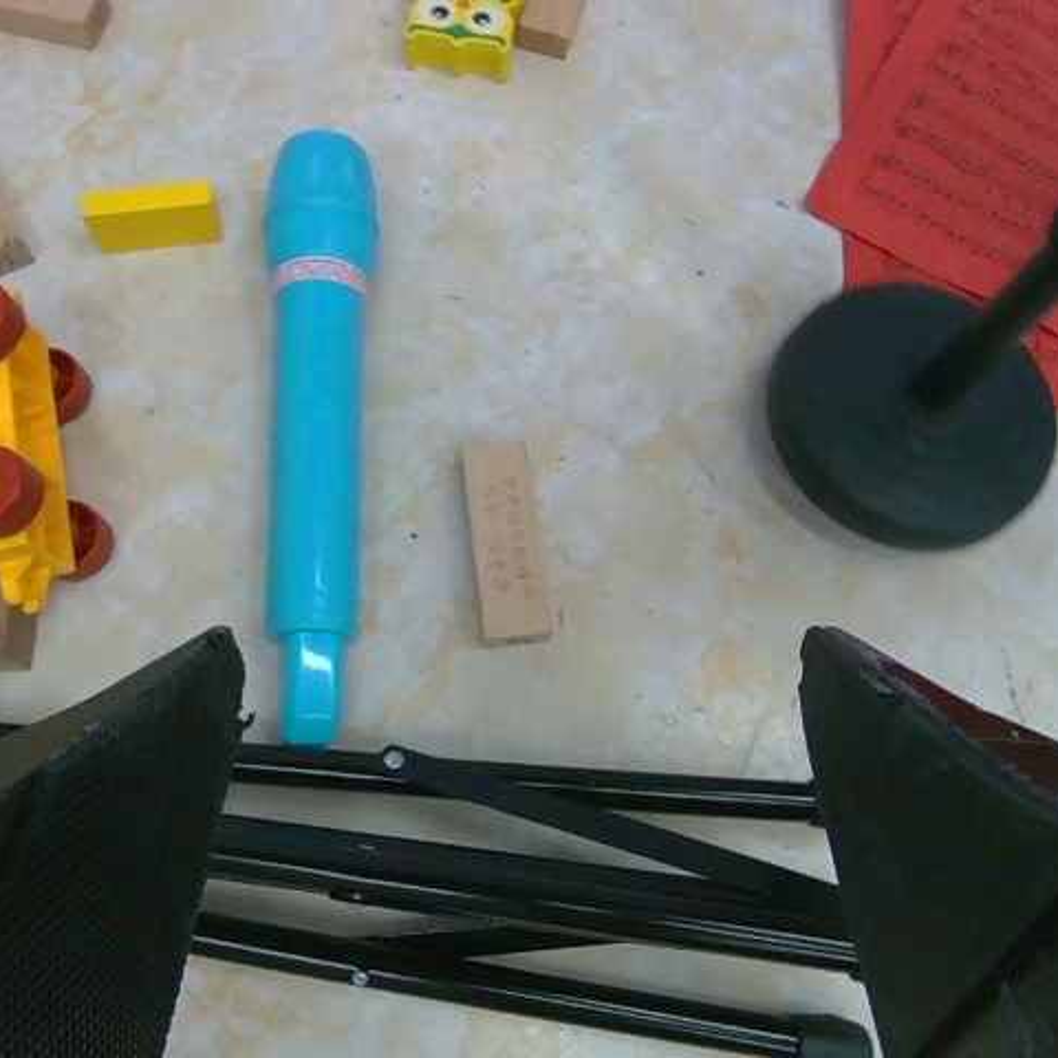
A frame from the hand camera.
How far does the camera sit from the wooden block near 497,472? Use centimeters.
35.4 centimeters
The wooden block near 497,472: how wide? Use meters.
0.025 meters
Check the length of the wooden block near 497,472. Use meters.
0.074 meters
